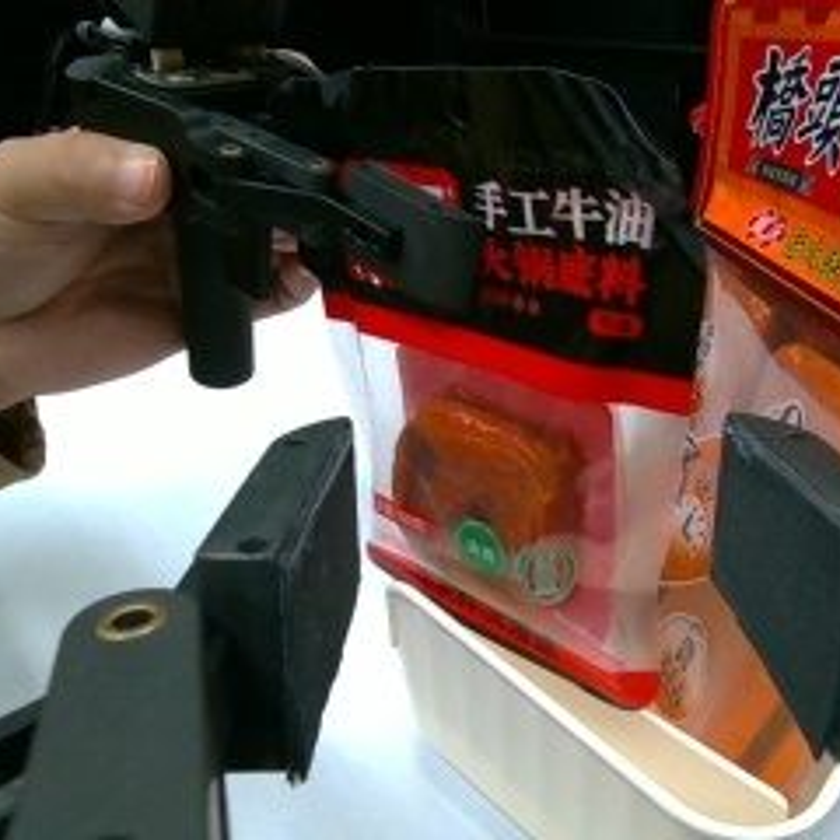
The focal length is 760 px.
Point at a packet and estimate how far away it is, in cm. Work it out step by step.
Pixel: (519, 393)
Endpoints: (474, 68), (588, 688)
Apparent size = sqrt((588 - 474)^2 + (688 - 68)^2) = 630 px
Real size: about 15.9 cm
Distance = focal length * real size / apparent size = 760 * 15.9 / 630 = 19.2 cm
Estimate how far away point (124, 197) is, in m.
0.20
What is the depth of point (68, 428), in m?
0.48
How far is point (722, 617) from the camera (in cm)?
23.5
